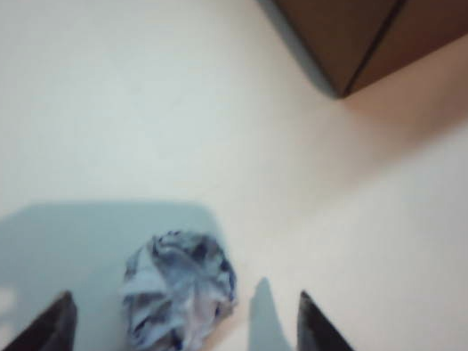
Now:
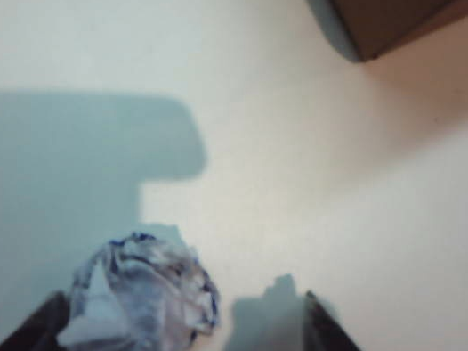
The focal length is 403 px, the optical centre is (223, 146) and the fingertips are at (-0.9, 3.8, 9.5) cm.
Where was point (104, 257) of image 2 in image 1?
[148, 245]
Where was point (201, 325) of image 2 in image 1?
[222, 298]
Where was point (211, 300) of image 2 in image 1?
[229, 277]
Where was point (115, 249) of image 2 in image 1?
[155, 240]
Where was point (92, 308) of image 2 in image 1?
[139, 275]
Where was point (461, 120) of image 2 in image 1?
[426, 139]
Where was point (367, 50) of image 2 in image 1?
[340, 87]
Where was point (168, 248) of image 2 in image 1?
[194, 234]
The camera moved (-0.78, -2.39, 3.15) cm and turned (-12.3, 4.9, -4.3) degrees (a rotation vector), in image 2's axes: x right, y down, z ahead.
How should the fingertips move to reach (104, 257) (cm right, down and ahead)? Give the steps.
In image 1: (148, 245)
Lens distortion: small
With the camera's turn undone = (148, 245) rotated by (12.3, -4.9, 4.3) degrees = (110, 151)
Parallax in y = 151 - 257 = -106 px
Pixels from centre = 151 - 146 = 5 px
Depth = (focal length * move down - pixels from centre * move ahead) / parallax = (403 * (-2.39) - 5 * 3.15) / (-106) = (-963.17 - 15.75) / (-106) = -978.92 / (-106) = 9.2 cm
Right of the camera = (x - centre x) * depth / focal length = (104 - 223) * 9.2 / 403 = -2.7 cm
Down from the camera = (y - centre y) * depth / focal length = (257 - 146) * 9.2 / 403 = 2.5 cm
From the fingertips = (right, down, depth) - fingertips = (-2.7, 2.5, 9.2) - (-0.9, 3.8, 9.5) = (-1.8, -1.3, -0.3) cm
Would closing now pinch that exact spot? maybe
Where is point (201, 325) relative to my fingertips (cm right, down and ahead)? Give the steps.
In image 1: (222, 298)
Lens distortion: small
With the camera's turn undone = (222, 298) rotated by (12.3, -4.9, 4.3) degrees = (181, 204)
Parallax in y = 204 - 325 = -121 px
Pixels from centre = 204 - 146 = 58 px
Depth = (focal length * move down - pixels from centre * move ahead) / parallax = (403 * (-2.39) - 58 * 3.15) / (-121) = (-963.17 - 182.7) / (-121) = -1145.87 / (-121) = 9.5 cm
Right of the camera = (x - centre x) * depth / focal length = (201 - 223) * 9.5 / 403 = -0.5 cm
Down from the camera = (y - centre y) * depth / focal length = (325 - 146) * 9.5 / 403 = 4.2 cm
From the fingertips = (right, down, depth) - fingertips = (-0.5, 4.2, 9.5) - (-0.9, 3.8, 9.5) = (0.4, 0.4, 0.0) cm
Would closing now pinch that exact spot? yes
